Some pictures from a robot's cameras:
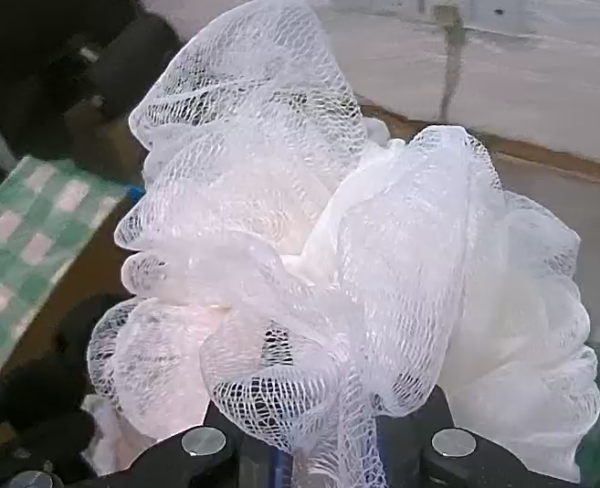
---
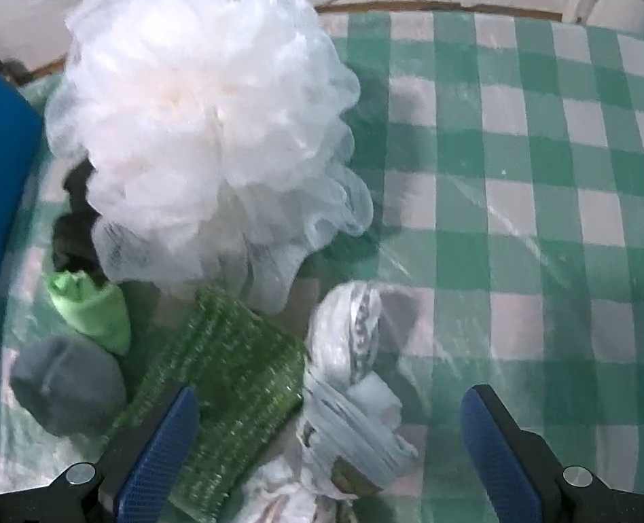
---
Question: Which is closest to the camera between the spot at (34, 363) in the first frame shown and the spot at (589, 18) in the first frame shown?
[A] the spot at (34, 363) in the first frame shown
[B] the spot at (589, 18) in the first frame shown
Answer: A

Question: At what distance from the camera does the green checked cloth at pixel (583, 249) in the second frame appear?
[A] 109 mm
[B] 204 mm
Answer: B

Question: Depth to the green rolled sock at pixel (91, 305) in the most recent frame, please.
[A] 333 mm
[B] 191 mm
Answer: B

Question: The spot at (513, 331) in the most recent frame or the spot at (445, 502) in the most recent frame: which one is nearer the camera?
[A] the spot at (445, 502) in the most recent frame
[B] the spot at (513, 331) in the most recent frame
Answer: A

